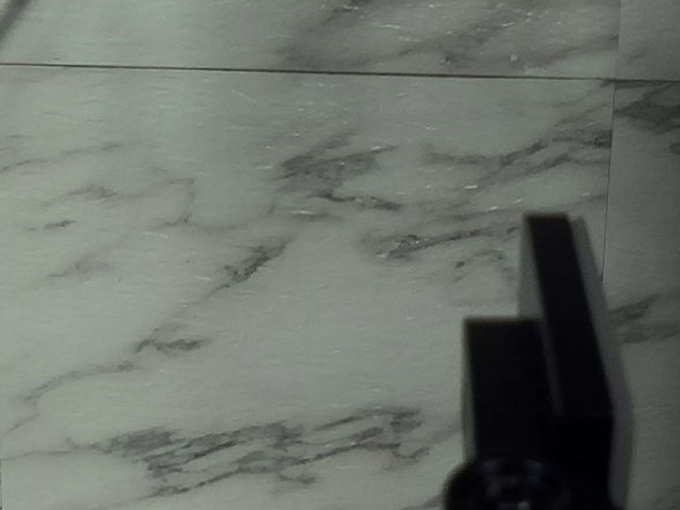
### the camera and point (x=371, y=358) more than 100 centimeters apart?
no

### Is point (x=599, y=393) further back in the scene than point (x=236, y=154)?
no

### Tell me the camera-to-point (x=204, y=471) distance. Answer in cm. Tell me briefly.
It's roughly 61.6 centimeters from the lens.

